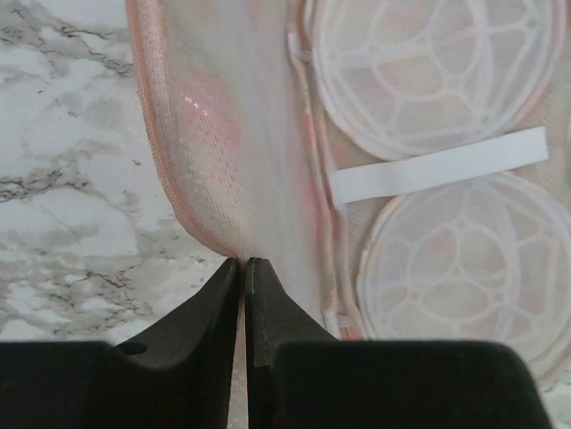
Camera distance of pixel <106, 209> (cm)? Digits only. 29.6
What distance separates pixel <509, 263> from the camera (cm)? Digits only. 31.0
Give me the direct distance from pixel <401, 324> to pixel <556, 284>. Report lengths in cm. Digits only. 11.4
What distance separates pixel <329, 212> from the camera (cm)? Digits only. 29.9
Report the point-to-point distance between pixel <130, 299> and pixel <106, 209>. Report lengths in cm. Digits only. 6.8
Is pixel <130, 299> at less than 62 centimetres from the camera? Yes.
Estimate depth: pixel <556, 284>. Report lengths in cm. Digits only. 31.4
